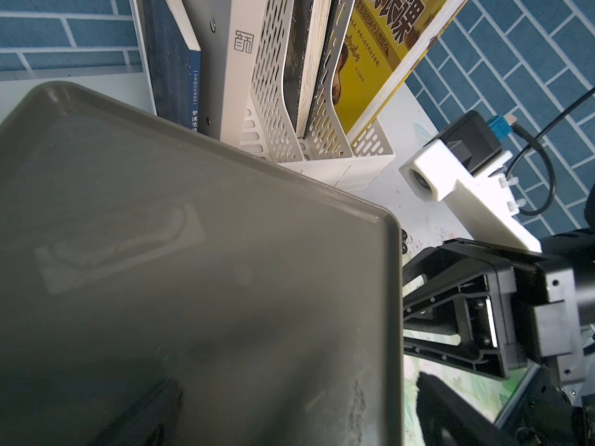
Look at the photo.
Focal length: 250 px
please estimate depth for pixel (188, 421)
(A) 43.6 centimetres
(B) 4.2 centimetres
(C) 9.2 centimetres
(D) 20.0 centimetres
(C)

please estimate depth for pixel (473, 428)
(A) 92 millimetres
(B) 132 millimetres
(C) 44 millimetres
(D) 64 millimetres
(D)

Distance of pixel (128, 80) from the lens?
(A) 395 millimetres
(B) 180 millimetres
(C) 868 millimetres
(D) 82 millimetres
(A)

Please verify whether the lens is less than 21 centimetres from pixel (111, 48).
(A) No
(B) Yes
(A)

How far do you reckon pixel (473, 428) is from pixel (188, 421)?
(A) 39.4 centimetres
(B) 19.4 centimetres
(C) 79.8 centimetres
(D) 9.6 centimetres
(D)

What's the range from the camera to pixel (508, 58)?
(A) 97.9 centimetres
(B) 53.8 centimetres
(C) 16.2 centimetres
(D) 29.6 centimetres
(B)

